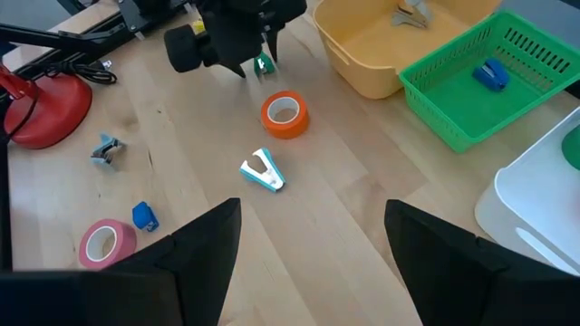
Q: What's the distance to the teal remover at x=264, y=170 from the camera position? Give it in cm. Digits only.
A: 38.0
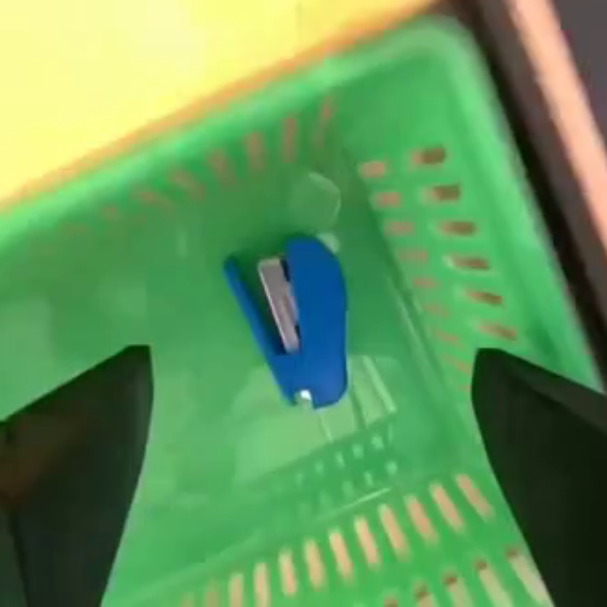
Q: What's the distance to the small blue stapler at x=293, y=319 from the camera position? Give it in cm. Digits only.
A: 13.9
